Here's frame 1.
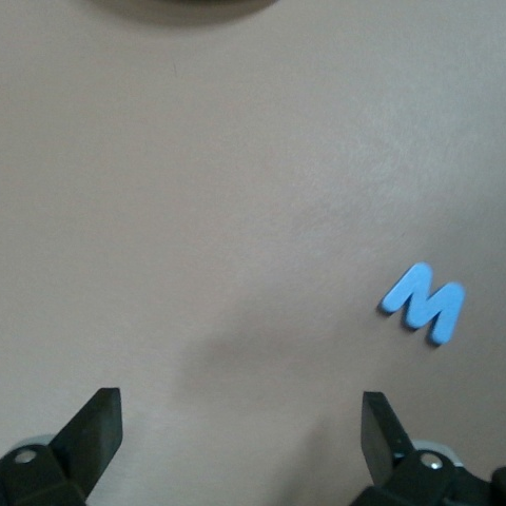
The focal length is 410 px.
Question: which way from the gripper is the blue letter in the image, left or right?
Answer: Right.

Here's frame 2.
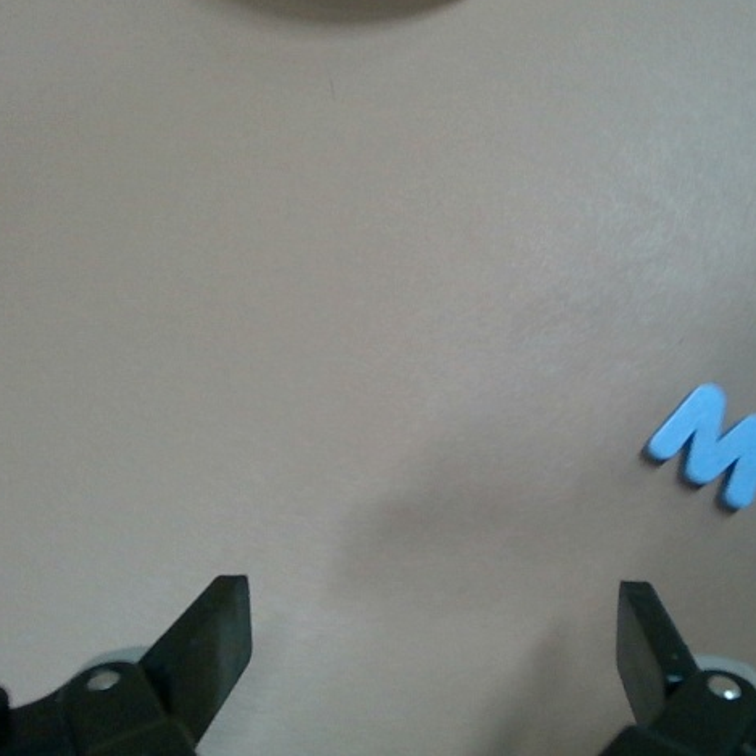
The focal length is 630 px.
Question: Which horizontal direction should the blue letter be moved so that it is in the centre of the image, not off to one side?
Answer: Left.

